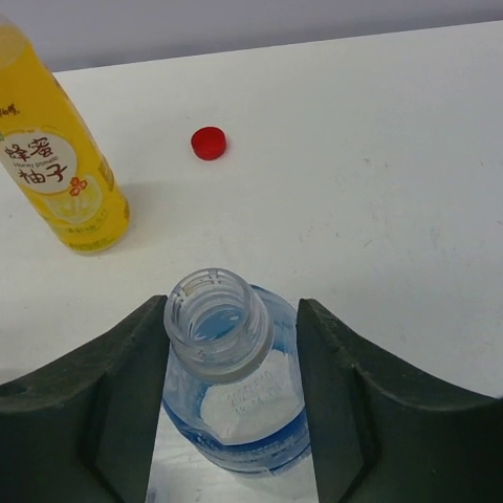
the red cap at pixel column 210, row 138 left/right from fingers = 2.6 centimetres left.
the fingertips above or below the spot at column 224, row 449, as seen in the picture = Above.
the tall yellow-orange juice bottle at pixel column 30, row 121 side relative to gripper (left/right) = Left.
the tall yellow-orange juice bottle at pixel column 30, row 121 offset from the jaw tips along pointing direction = 15.3 centimetres.
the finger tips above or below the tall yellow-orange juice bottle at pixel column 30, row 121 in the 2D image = Below.
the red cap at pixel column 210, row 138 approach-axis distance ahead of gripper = 27.0 centimetres.
